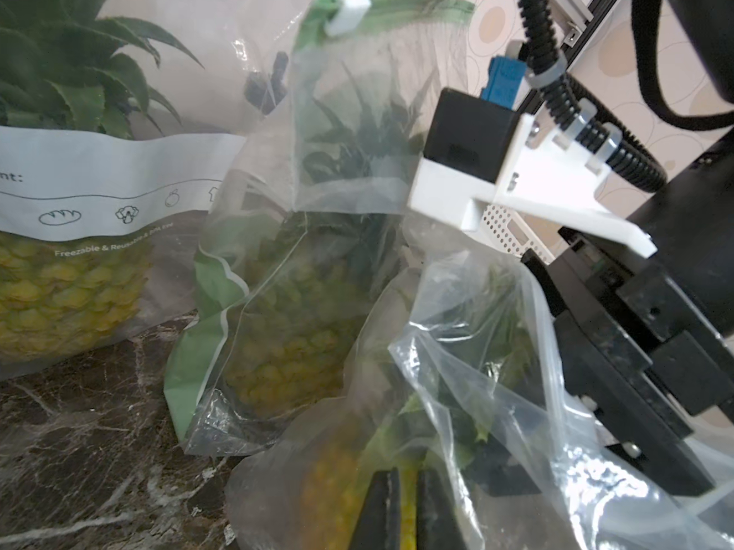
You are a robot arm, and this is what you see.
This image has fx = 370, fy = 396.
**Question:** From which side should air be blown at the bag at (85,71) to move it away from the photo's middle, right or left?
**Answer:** right

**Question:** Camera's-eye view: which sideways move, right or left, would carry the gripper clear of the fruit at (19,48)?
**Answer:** right

